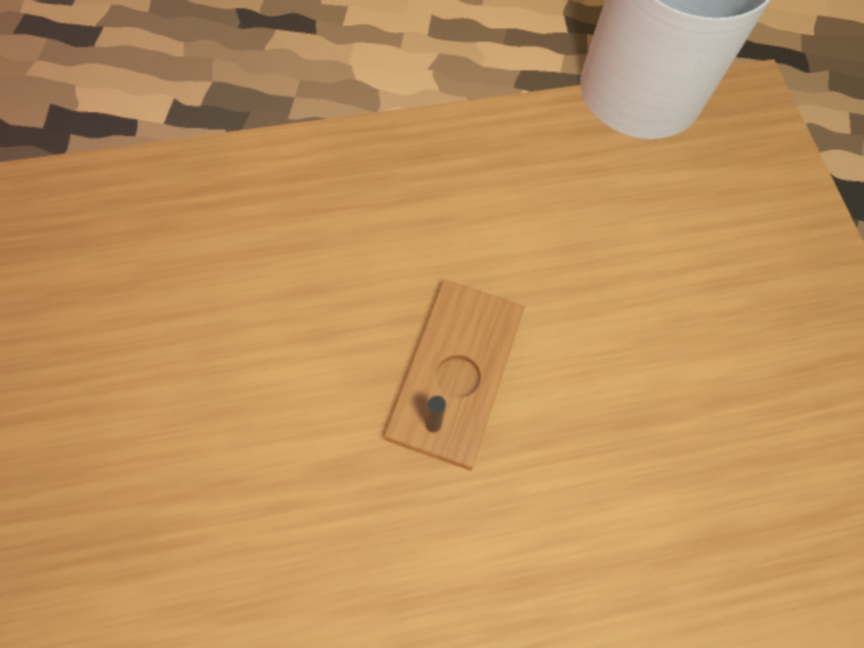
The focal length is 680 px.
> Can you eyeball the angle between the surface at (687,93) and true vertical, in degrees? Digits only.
1
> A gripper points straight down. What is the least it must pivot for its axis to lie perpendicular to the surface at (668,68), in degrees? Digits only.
90
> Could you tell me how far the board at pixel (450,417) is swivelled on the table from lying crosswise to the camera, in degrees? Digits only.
71
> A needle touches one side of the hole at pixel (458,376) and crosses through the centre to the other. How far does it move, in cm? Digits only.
2.3
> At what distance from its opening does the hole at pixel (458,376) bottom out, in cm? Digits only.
0.7
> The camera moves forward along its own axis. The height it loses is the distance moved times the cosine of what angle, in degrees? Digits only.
22
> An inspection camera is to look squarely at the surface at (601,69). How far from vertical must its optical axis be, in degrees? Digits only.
89
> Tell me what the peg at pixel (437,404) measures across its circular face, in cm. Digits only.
0.8
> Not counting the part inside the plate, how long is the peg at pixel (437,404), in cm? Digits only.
3.7
